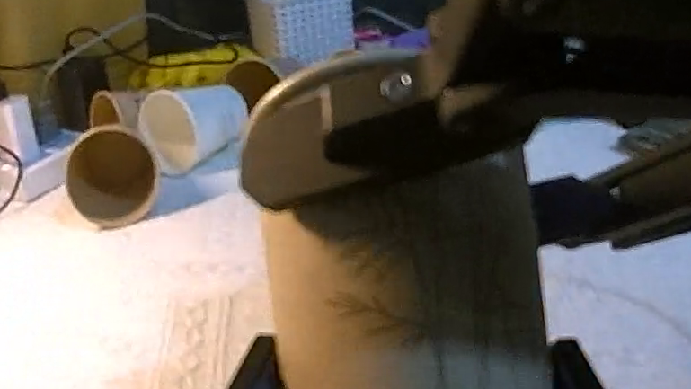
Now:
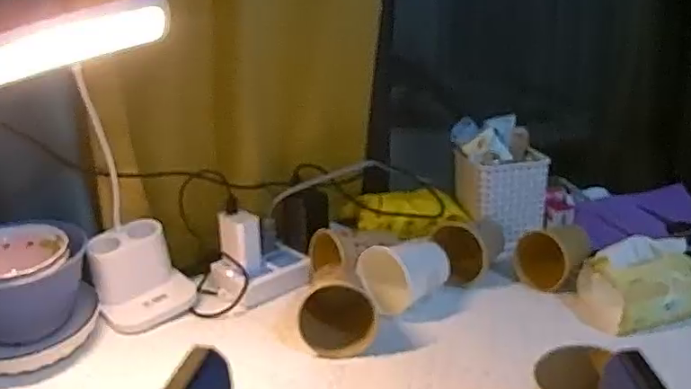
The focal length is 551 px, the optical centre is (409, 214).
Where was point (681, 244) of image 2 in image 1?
hidden
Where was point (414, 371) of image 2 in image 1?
[211, 222]
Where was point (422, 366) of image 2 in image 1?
[220, 214]
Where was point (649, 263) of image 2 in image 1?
hidden
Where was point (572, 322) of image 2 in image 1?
hidden
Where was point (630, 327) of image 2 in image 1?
hidden
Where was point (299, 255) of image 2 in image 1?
[82, 135]
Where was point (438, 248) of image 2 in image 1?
[233, 91]
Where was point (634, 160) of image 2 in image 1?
hidden
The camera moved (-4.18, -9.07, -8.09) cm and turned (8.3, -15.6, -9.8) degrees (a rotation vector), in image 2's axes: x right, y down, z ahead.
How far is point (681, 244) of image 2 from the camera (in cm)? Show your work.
Match in image 1: hidden, so can't triangulate
Depth by eye ~ 54.4 cm
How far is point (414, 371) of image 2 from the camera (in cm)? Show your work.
Match in image 1: (211, 222)
Lens distortion: too large to triangulate
Depth by eye ~ 45.9 cm
